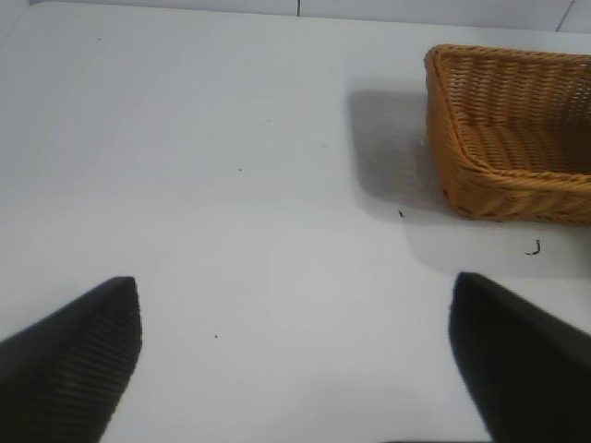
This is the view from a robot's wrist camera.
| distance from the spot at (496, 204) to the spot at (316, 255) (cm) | 16.2 |
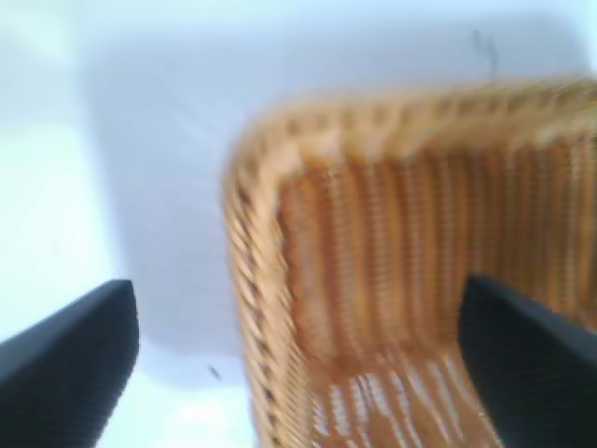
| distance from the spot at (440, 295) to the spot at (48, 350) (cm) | 23.9 |
